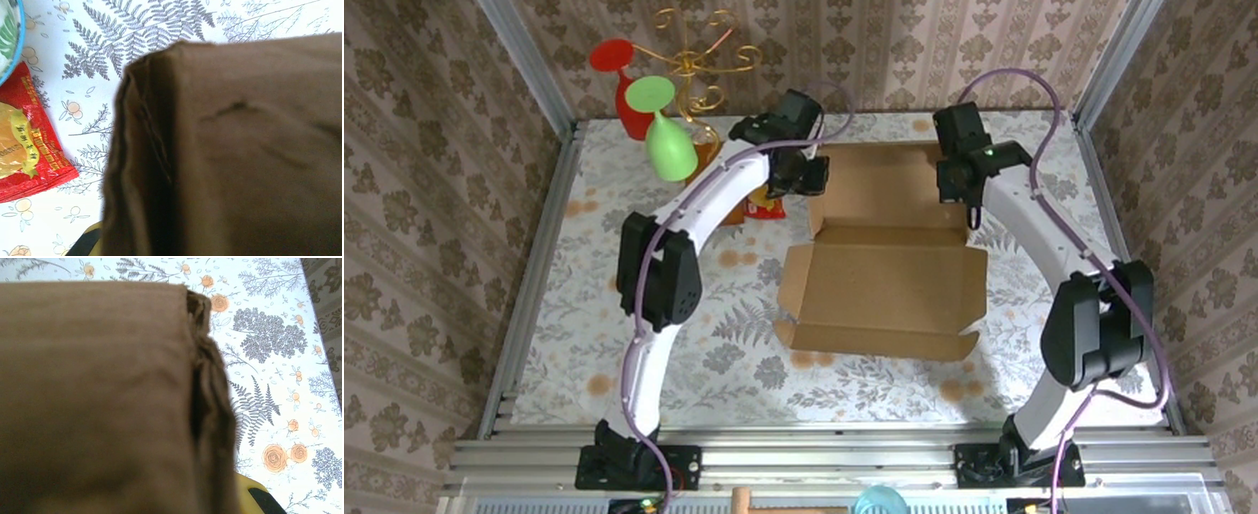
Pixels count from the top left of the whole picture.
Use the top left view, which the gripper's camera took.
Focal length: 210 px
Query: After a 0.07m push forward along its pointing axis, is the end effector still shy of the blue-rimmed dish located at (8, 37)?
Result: yes
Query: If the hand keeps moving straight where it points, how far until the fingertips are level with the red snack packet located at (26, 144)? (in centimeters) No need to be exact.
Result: 8cm
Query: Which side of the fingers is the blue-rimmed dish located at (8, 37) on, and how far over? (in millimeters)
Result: left 134mm
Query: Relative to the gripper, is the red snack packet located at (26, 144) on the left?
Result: yes
